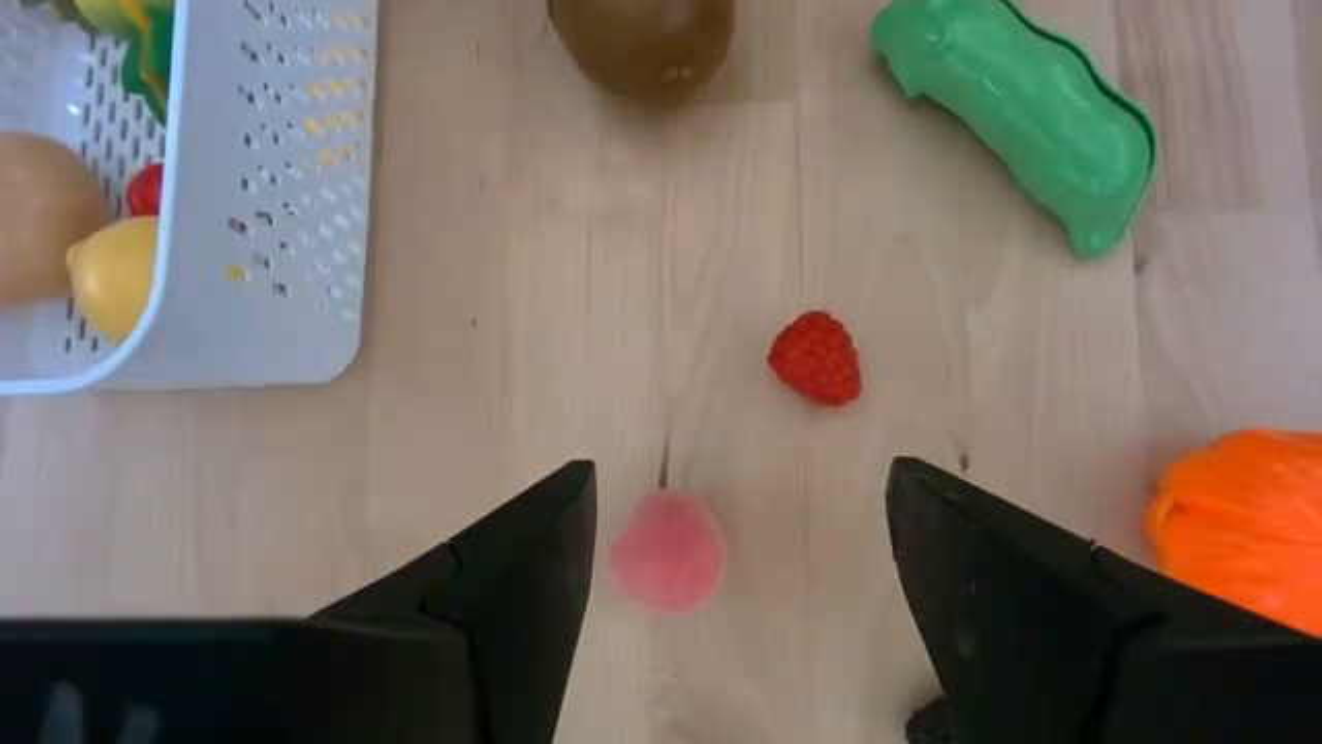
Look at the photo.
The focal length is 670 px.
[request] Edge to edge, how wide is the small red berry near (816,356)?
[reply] roughly 0.024m
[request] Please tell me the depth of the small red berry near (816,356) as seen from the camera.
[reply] roughly 0.184m
